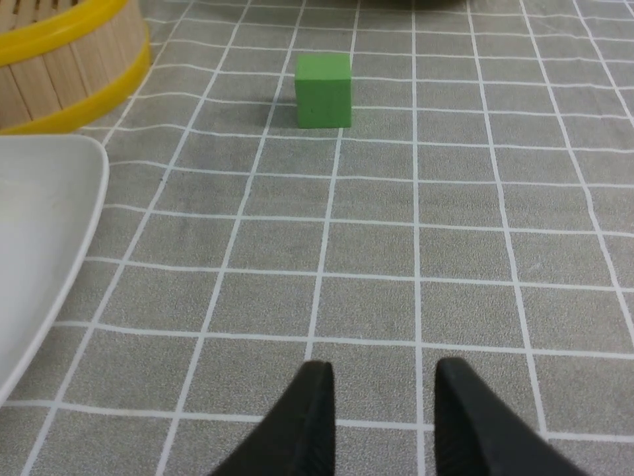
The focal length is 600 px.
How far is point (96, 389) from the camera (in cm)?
24.4
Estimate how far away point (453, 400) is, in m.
0.098
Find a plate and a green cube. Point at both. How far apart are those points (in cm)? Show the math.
Plate: at (4, 255), depth ~ 29.5 cm
Green cube: at (324, 77), depth ~ 36.5 cm
Difference in the image plane ~ 18.6 cm
Depth difference = 36.5 - 29.5 = 7.0 cm
Total distance = sqrt(difference in the image plane**2 + depth difference**2) = sqrt(18.6**2 + 7.0**2) = 19.9 cm
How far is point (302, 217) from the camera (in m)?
0.322
